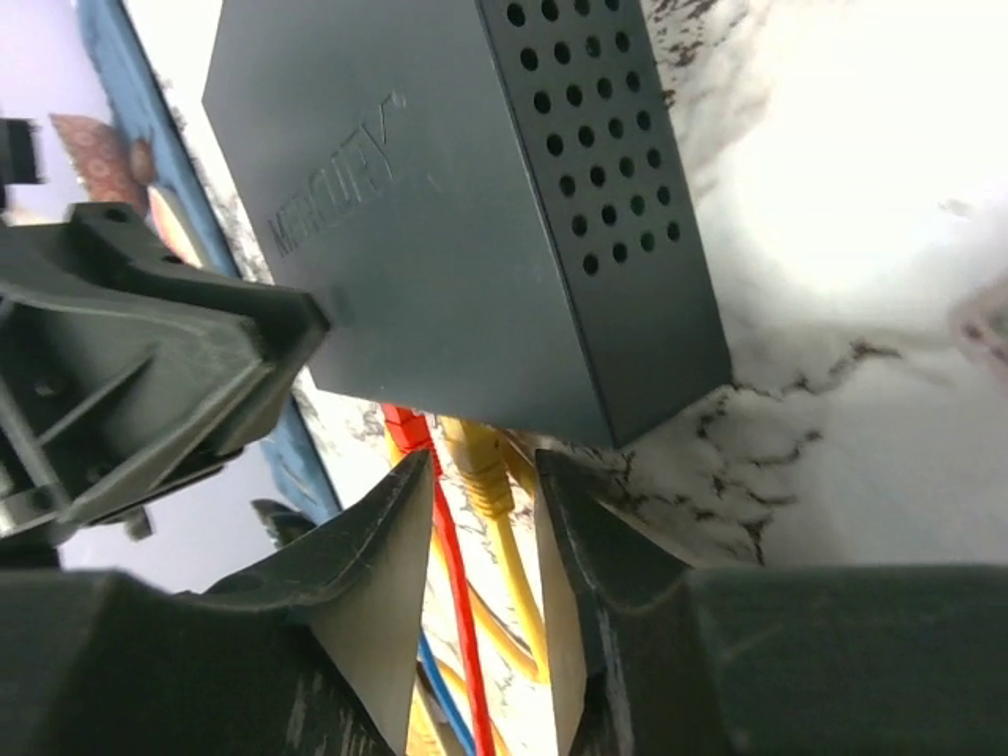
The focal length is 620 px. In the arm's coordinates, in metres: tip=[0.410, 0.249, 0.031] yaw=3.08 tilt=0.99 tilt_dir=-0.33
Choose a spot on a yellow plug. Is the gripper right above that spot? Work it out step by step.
Yellow plug: pixel (478, 481)
Where the gripper would land: (483, 463)
Offset right in the image: about 0.001 m
Offset up in the image: about -0.004 m
Image right, in the arm's axes = (cos(yaw), sin(yaw)) = (cos(3.08), sin(3.08)) = (-0.998, 0.062)
Image up, in the arm's axes = (-sin(yaw), cos(yaw)) = (-0.062, -0.998)
Move = offset right * image right + offset up * image up = 0.001 * (-0.998, 0.062) + (-0.004) * (-0.062, -0.998) = (-0.001, 0.004) m
New position = tip + move = (0.410, 0.249) + (-0.001, 0.004) = (0.409, 0.253) m
Length of the move = sqrt((-0.001)^2 + 0.004^2) = 0.004 m
Lined up (within 0.02 m)? 0.004 < 0.02, so yes
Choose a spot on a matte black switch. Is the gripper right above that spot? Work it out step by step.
Matte black switch: pixel (441, 205)
Where the gripper would land: (483, 463)
Offset right in the image: about 0.013 m (measured in the arm's xy plane; from this camera angle, the point appears left of the landing spot)
Offset up in the image: about 0.071 m
Image right, in the arm's axes = (cos(yaw), sin(yaw)) = (cos(3.08), sin(3.08)) = (-0.998, 0.062)
Image up, in the arm's axes = (-sin(yaw), cos(yaw)) = (-0.062, -0.998)
Move = offset right * image right + offset up * image up = 0.013 * (-0.998, 0.062) + 0.071 * (-0.062, -0.998) = (-0.017, -0.070) m
New position = tip + move = (0.410, 0.249) + (-0.017, -0.070) = (0.393, 0.179) m
Length of the move = sqrt((-0.017)^2 + (-0.070)^2) = 0.072 m
Lined up (within 0.02 m)? 0.072 >= 0.02, so no
